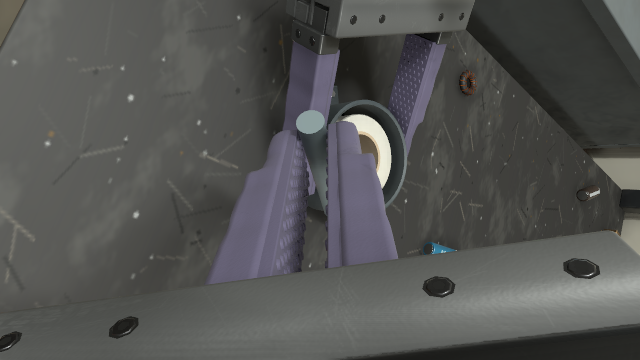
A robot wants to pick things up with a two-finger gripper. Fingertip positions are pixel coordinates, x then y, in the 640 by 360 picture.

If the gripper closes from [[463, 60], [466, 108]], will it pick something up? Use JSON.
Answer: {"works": false, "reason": "slips"}

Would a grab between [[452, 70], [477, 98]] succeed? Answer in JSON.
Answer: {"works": true}

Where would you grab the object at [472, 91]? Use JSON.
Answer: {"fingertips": [[455, 96], [474, 71]]}

